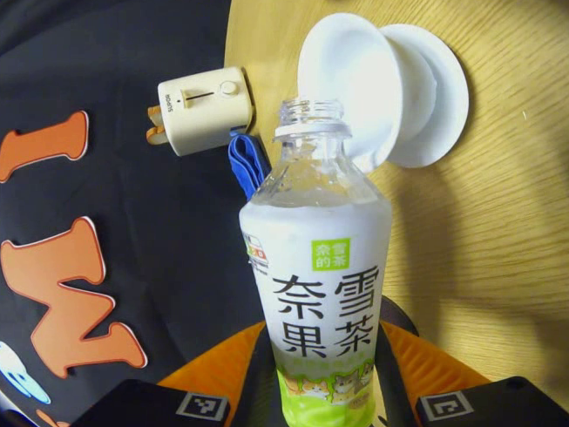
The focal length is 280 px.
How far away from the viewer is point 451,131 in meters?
0.130

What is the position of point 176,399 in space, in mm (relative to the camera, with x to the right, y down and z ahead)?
(-38, 68, 67)

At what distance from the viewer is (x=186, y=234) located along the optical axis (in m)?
0.601

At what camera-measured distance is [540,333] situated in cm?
10.1

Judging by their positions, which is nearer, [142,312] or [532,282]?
[532,282]

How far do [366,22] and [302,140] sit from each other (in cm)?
7.7

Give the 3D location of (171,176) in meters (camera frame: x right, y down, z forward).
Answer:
(-0.275, -0.099, 0.627)

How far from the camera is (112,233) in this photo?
54.7 cm

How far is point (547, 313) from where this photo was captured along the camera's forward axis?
9.7cm

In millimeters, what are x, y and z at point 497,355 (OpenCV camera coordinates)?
(155, 125, 136)

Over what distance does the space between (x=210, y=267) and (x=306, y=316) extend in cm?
53.7

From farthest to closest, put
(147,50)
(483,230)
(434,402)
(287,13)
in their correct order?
(147,50), (287,13), (483,230), (434,402)

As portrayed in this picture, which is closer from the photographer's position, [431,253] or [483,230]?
[483,230]

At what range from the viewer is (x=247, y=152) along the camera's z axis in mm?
518

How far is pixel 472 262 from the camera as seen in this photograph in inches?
6.01

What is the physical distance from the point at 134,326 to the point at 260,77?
0.608 metres

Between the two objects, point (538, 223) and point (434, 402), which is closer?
point (434, 402)

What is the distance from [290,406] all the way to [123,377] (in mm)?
593

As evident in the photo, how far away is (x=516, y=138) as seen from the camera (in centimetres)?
10.0

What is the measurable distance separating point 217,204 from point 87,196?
33.4 centimetres

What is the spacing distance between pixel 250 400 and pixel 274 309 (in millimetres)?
42

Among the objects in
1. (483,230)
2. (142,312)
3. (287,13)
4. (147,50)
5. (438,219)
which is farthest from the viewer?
(147,50)

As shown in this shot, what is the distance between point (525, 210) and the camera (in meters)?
0.106
